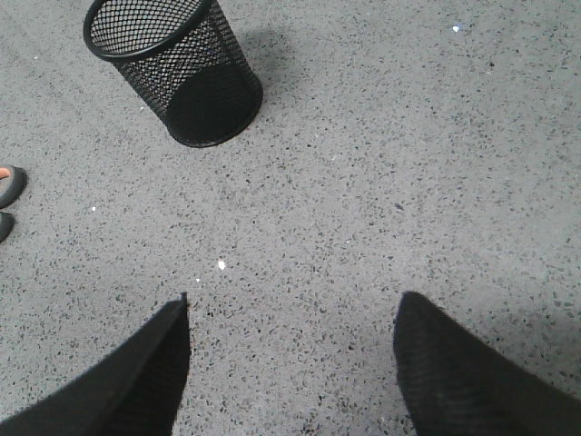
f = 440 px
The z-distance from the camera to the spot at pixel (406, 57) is thirty-two centimetres.
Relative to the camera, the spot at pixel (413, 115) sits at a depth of thirty centimetres.
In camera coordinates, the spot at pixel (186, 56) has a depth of twenty-seven centimetres.
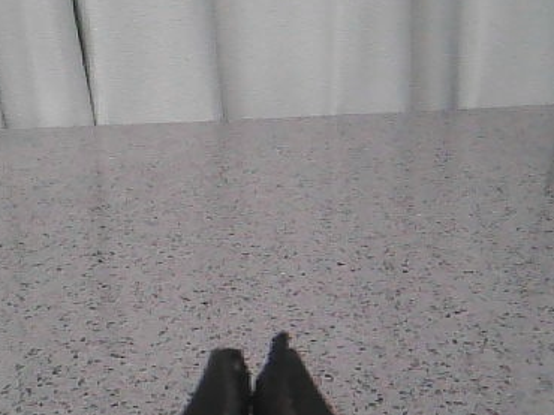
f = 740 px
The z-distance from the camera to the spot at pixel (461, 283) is thirty-five centimetres.
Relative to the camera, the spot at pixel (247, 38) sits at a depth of sixty centimetres.
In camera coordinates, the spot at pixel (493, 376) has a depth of twenty-eight centimetres.
